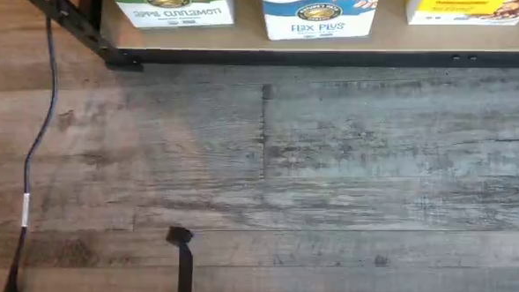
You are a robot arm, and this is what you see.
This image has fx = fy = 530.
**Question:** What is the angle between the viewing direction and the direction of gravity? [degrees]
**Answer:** 10

